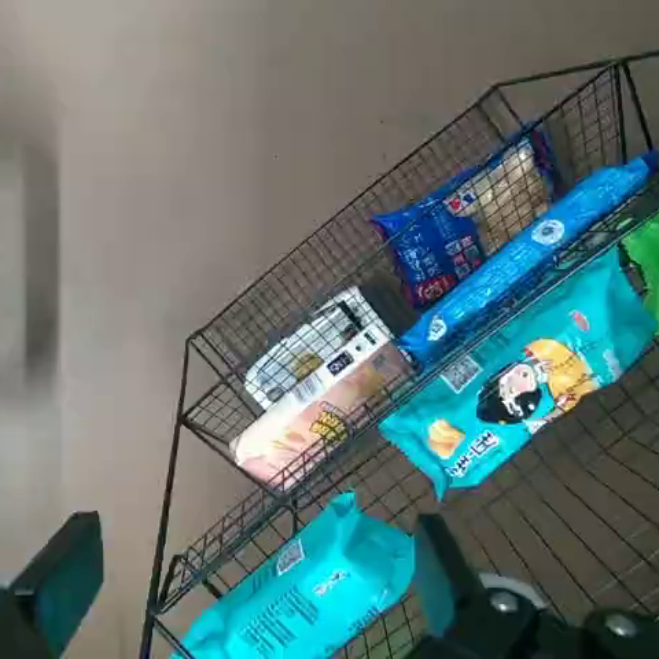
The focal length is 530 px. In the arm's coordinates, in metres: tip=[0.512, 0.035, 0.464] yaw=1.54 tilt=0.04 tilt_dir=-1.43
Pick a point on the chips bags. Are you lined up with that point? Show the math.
Chips bags: at (523, 391)
Where the gripper would land: (298, 336)
Gap right in the image ≈ 0.102 m
Gap up in the image ≈ 0.021 m, ignoring height (the point only appears below the landing spot because of the viewpoint)
Image right, in the arm's axes = (cos(yaw), sin(yaw)) = (cos(1.54), sin(1.54)) = (0.031, 1.000)
Image up, in the arm's axes = (-sin(yaw), cos(yaw)) = (-1.000, 0.031)
Move = gap right × image right + gap up × image up = 0.102 × (0.031, 1.000) + 0.021 × (-1.000, 0.031) = (-0.018, 0.103) m
Target = tip + move = (0.512, 0.035) + (-0.018, 0.103) = (0.494, 0.138) m
Length of the move = √((-0.018)² + 0.103²) = 0.105 m
Lined up (within 0.02 m)? 0.105 ≥ 0.02, so no
